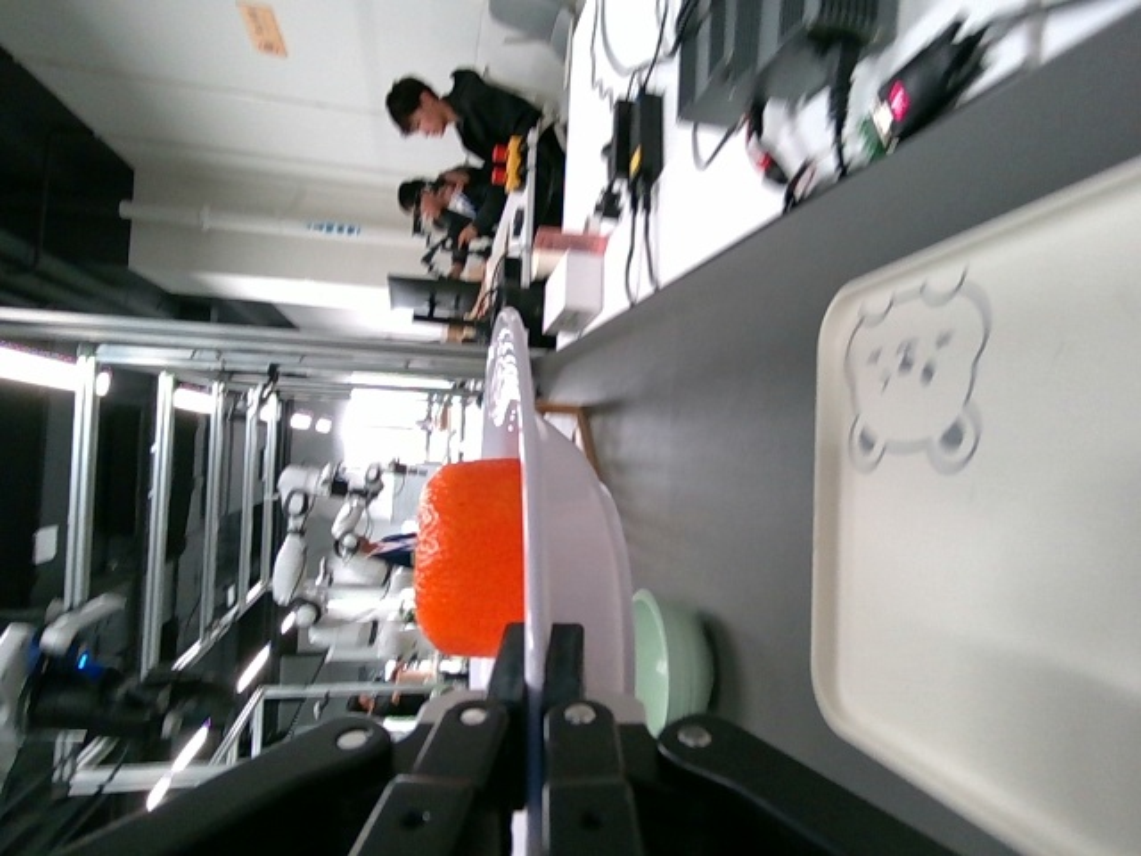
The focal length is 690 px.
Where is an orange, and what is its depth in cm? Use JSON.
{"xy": [469, 544], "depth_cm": 19.4}
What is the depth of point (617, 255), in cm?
104.6
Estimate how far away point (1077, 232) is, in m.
0.28
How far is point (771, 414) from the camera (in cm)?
53.6
